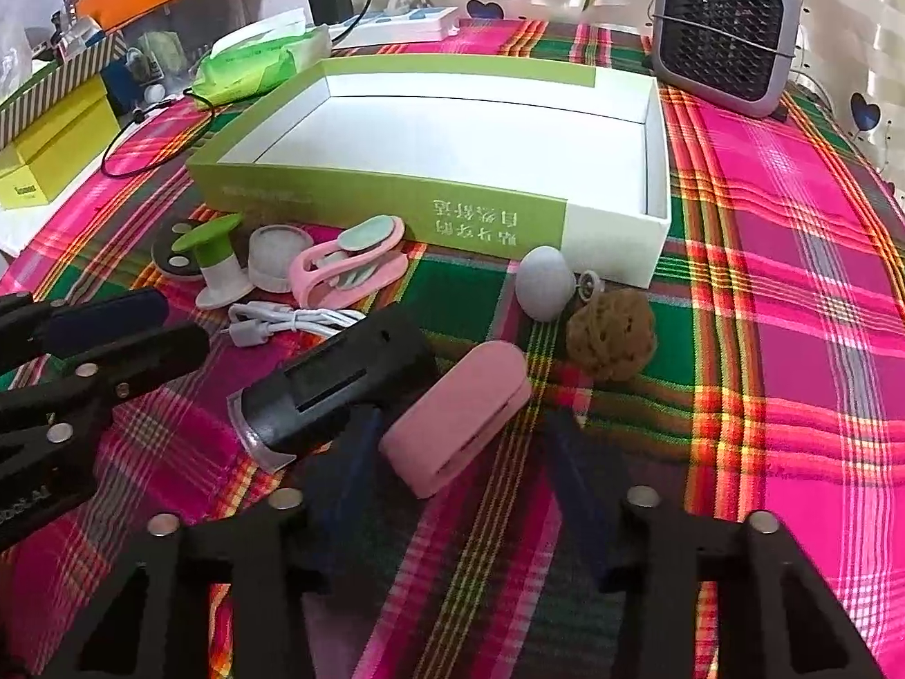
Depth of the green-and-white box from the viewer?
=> 22.2 cm
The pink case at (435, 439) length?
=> 4.7 cm
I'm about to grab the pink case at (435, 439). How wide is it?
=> 2.1 cm
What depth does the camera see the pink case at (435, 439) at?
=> 10.7 cm
